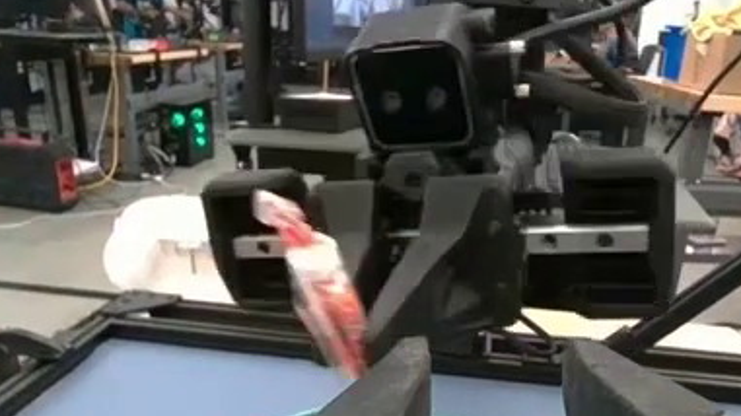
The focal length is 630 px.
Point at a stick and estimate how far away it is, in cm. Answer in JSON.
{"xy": [312, 292], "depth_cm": 16.1}
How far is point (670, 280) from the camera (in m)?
0.230
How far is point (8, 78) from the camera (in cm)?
369.2
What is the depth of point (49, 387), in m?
0.570
